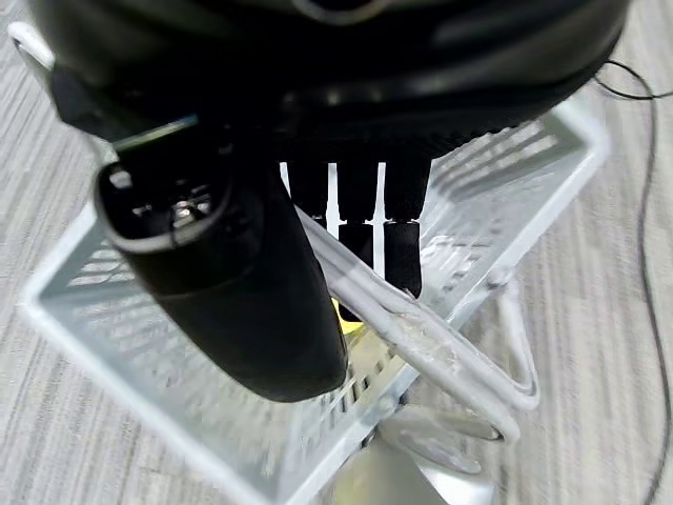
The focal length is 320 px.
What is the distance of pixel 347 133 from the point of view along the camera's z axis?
0.200 feet

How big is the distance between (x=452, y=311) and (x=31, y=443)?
0.797m

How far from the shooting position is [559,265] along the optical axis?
1.887ft

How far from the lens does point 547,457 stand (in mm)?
508

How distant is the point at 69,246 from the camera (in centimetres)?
22.9

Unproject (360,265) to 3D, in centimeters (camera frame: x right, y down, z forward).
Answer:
(0.8, 0.1, 10.2)

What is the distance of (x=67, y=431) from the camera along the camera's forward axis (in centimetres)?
57.9

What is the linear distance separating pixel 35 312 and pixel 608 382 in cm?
75.8

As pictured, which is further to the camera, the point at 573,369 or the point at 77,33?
the point at 573,369

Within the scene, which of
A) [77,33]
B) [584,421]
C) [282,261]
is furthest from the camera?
[584,421]

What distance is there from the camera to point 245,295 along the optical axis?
64 mm

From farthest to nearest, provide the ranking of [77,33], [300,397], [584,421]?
1. [584,421]
2. [300,397]
3. [77,33]

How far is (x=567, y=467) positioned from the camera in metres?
0.504

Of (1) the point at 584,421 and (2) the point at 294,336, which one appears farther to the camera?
(1) the point at 584,421

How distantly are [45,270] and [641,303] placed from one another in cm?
82.0

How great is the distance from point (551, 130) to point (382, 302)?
0.830ft

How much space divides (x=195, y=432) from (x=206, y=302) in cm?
22.6

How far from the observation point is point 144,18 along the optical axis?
42 mm

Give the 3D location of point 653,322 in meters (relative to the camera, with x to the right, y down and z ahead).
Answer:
(0.551, 0.104, 0.547)

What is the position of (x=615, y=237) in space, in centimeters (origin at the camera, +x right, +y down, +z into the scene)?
(51.6, -4.7, 58.5)

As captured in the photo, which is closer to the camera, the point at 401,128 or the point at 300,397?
the point at 401,128

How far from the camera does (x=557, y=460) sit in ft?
1.663
